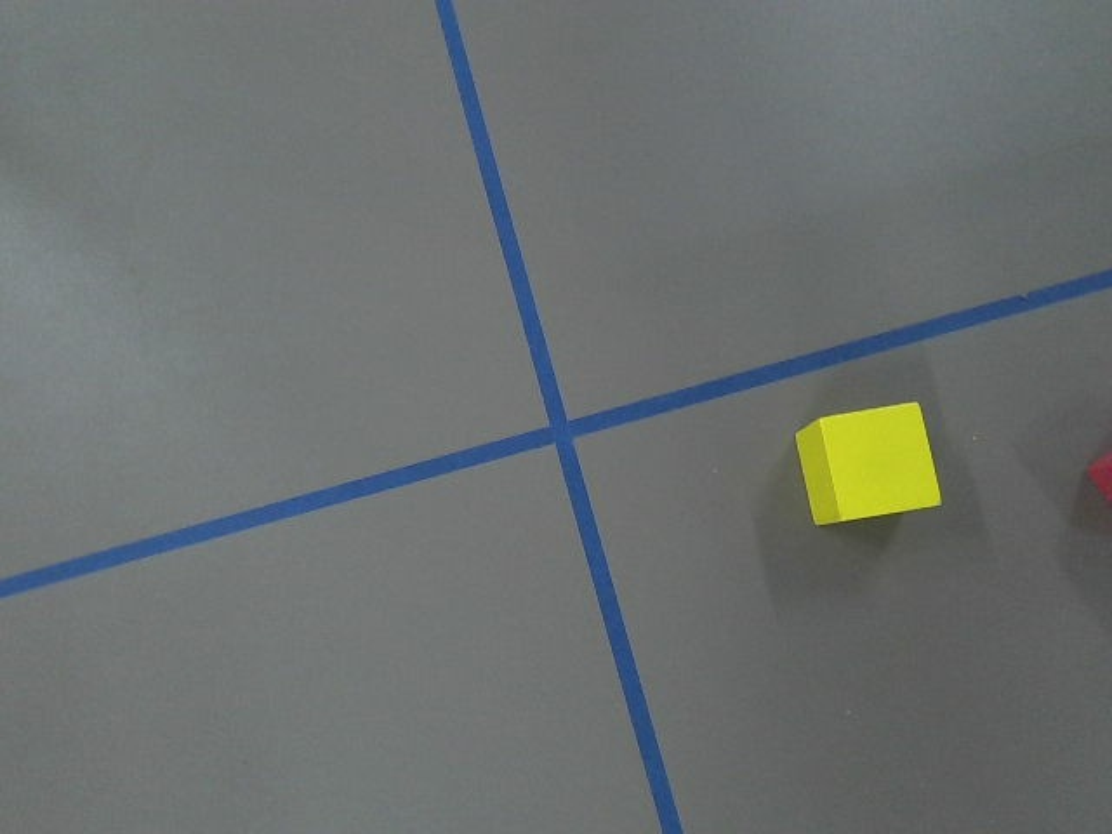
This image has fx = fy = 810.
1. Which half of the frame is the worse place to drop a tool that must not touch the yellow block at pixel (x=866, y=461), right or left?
Right
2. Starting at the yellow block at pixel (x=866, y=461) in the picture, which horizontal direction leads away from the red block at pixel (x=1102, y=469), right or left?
Left
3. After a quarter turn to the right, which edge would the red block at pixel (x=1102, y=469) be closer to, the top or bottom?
Bottom
